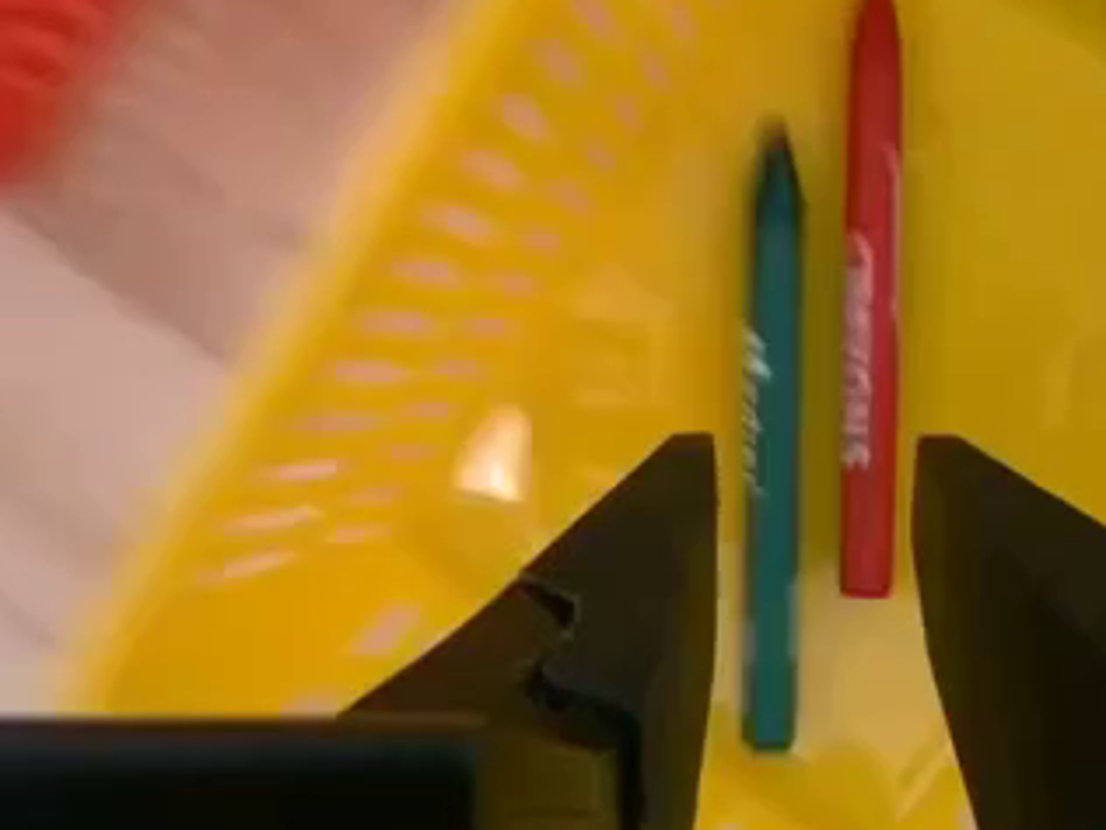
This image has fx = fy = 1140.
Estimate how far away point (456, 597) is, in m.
0.171
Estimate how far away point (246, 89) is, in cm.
17.9
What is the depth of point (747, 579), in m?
0.168
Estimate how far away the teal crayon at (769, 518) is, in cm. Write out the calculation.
Physical span ≈ 9.1 cm
Edges: (767, 751), (775, 127)
Span in pixels = √((775 − 767)² + (751 − 127)²) = 624 px
Depth = focal length × physical span ÷ span in pixels = 1140 × 9.1 ÷ 624 = 16.6 cm
